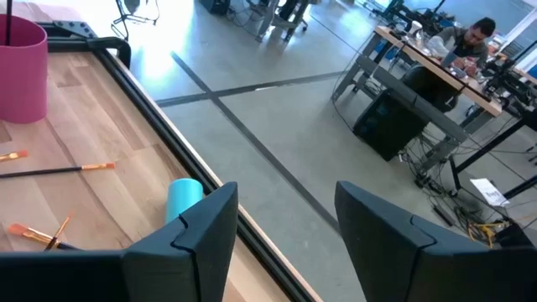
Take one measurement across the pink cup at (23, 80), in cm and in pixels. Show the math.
Real size ~ 14.0 cm
Edge pixels: (23, 19), (23, 122)
Size in the image = 122 - 19 = 103 px
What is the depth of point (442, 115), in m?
2.24
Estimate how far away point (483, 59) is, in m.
2.56
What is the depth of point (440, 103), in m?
2.35
